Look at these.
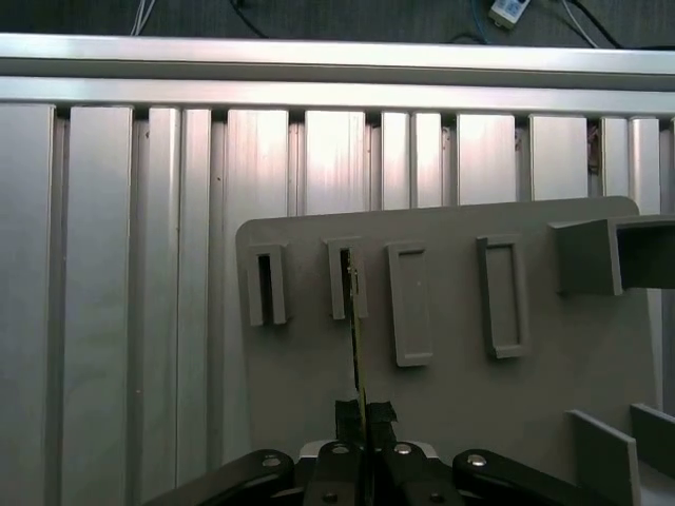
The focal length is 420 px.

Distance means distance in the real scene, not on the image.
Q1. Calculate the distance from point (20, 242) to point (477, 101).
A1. 247 mm

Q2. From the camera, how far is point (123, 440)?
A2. 206 mm

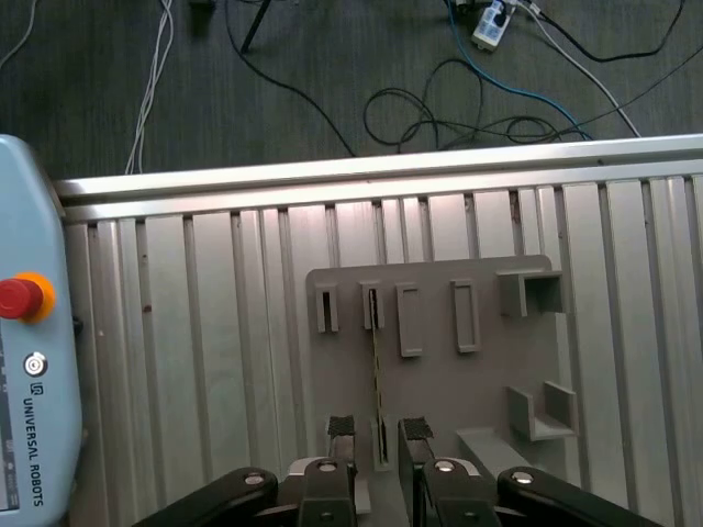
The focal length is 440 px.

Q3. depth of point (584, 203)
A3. 378 mm

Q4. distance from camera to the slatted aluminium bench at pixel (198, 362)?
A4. 361 mm

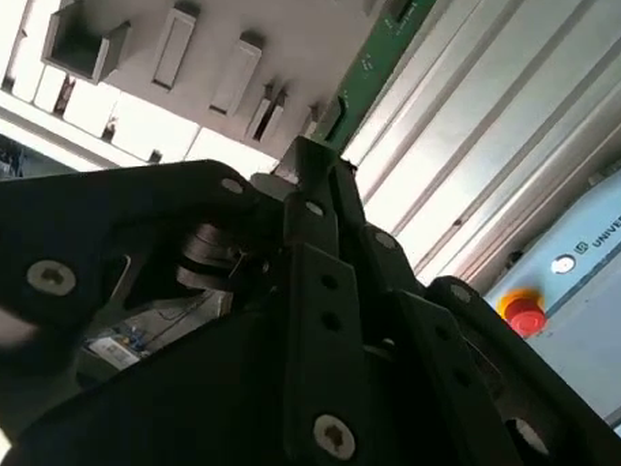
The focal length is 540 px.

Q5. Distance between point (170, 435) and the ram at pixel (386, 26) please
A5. 134 mm

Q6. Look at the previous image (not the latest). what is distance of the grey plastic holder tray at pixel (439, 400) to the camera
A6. 359 mm

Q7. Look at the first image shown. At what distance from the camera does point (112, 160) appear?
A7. 213 mm

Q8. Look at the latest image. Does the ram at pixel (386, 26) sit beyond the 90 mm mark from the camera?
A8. Yes

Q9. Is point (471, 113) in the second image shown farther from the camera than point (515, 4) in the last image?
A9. Yes

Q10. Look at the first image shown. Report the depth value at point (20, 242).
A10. 210 mm

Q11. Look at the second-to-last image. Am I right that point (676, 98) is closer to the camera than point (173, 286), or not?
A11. No

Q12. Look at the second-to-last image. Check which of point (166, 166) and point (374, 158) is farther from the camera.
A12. Point (166, 166)

